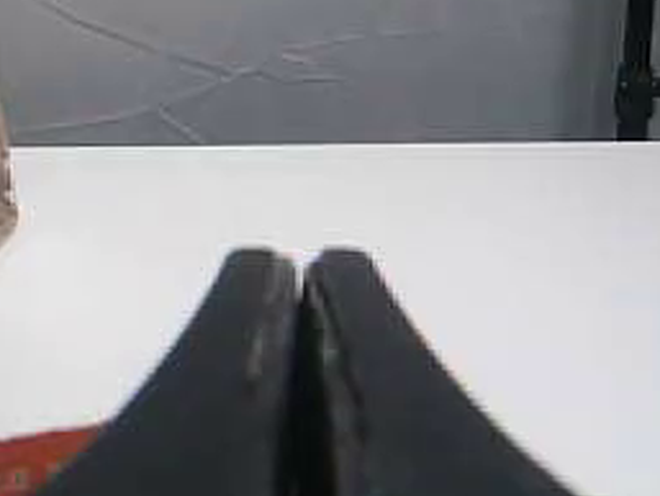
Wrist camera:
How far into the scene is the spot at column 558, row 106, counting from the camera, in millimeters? ~1013 mm
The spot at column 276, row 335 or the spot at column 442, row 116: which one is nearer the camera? The spot at column 276, row 335
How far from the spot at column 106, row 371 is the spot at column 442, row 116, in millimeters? ~555 mm
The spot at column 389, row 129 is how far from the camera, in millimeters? ~1017 mm
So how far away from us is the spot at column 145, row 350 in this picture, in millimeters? ~523 mm
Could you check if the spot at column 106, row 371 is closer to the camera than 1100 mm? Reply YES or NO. YES
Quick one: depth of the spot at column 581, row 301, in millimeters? ~554 mm
